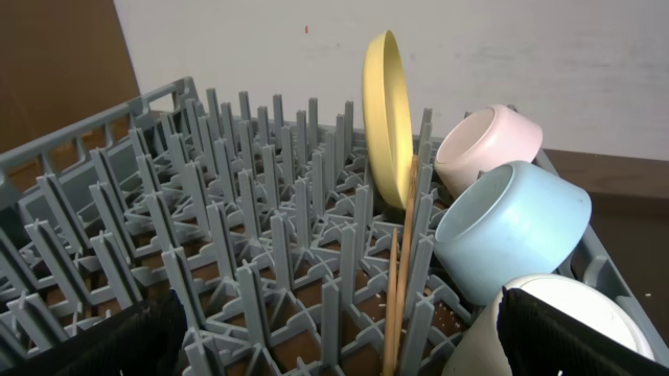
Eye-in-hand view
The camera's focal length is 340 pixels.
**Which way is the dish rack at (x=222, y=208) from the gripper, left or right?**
left

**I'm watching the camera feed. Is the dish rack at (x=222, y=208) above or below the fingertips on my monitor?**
above

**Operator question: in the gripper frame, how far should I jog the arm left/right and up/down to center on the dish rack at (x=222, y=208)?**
left by 8.8 centimetres, down by 5.6 centimetres

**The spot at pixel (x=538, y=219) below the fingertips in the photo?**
no

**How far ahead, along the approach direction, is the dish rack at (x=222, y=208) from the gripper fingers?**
15.6 centimetres

